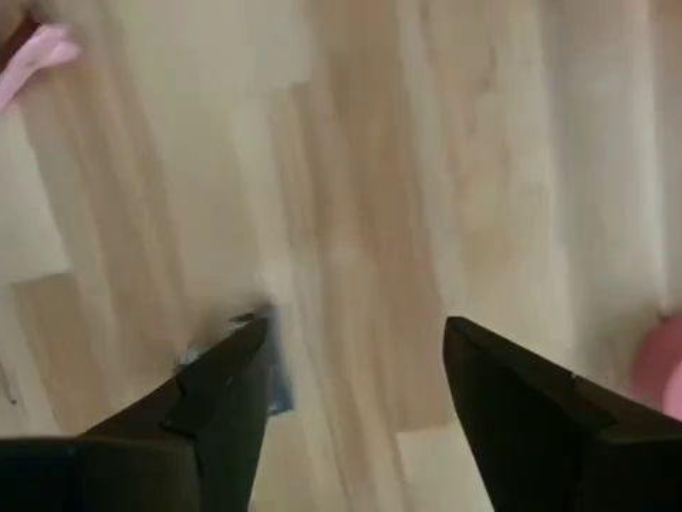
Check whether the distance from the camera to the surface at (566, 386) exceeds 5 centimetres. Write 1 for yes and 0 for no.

1

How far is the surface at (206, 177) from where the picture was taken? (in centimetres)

That's 20.1 centimetres.

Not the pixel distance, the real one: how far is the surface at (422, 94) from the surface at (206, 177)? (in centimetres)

Best guess: 10.0 centimetres.

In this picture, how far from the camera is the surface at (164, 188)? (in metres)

It's about 0.201 metres away.

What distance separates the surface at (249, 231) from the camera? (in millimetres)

Maybe 207 millimetres.

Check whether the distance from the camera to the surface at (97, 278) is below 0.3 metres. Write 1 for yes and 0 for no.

1

